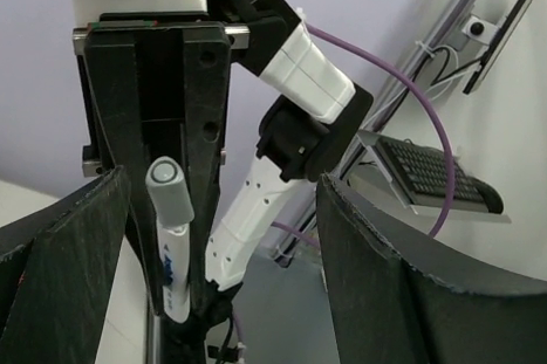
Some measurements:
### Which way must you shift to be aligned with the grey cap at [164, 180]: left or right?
left

